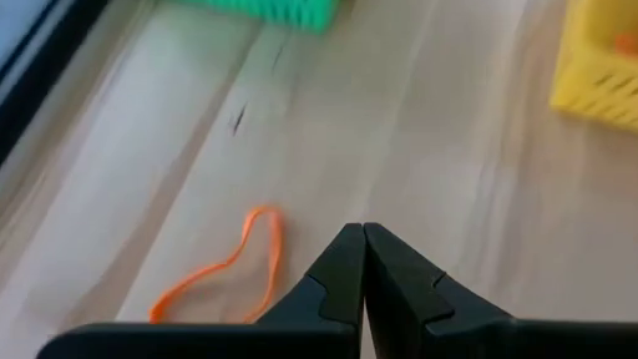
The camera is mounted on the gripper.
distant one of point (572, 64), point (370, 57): point (370, 57)
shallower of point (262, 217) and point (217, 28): point (262, 217)
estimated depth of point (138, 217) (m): 0.197
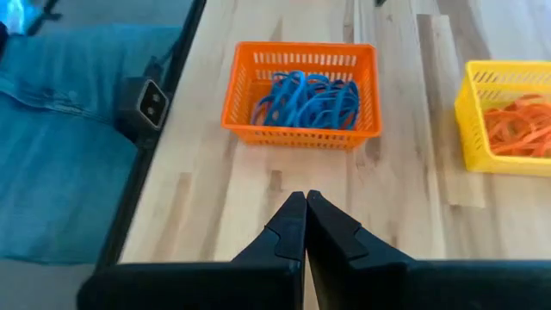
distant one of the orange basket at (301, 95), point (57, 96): point (57, 96)
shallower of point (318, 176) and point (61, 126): point (318, 176)
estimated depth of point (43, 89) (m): 0.458
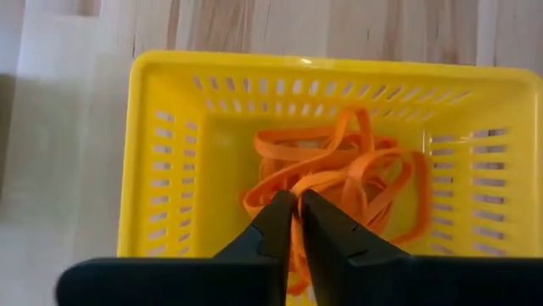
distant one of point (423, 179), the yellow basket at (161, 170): point (423, 179)
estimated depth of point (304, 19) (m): 0.157
